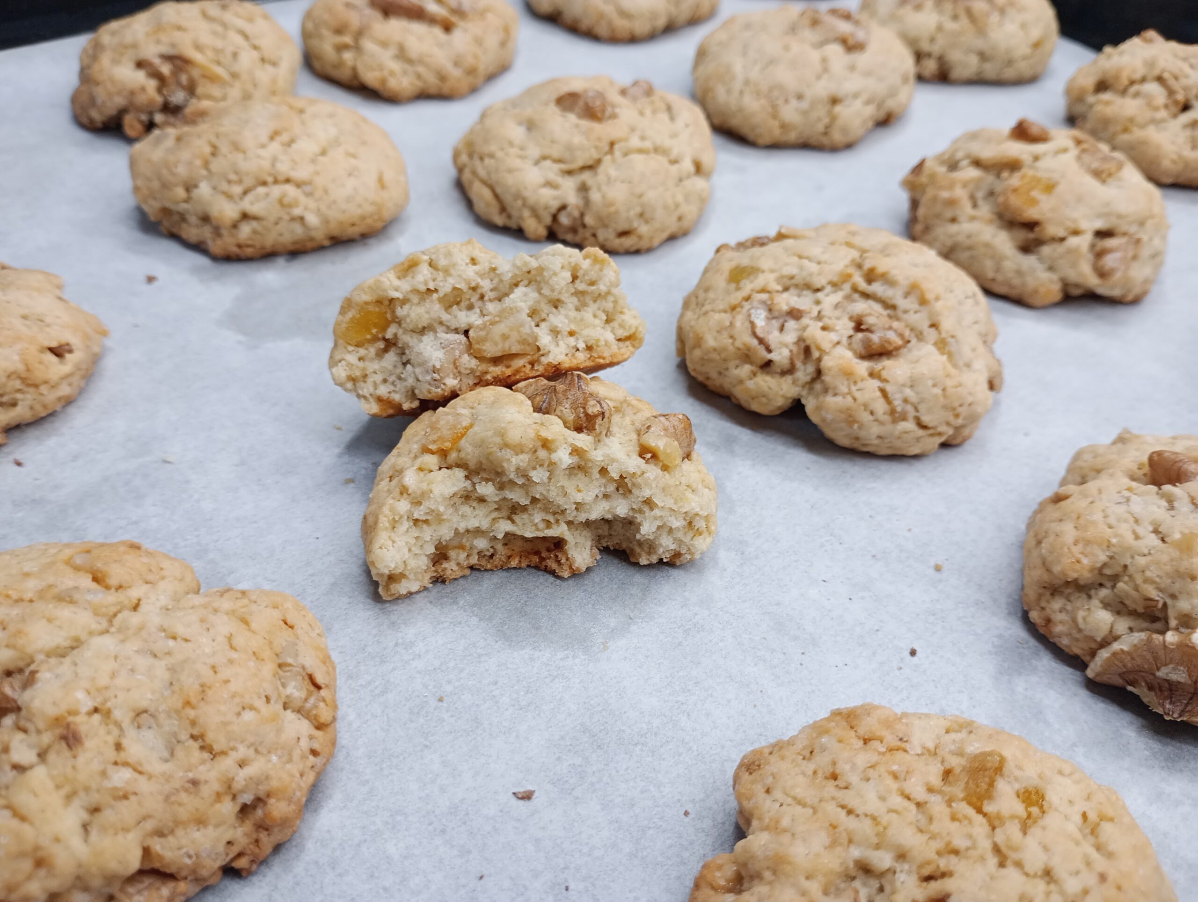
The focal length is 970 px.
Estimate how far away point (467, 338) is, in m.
0.174
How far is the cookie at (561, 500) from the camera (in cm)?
16.5
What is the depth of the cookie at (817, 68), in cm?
29.4
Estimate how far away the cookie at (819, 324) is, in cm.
20.0
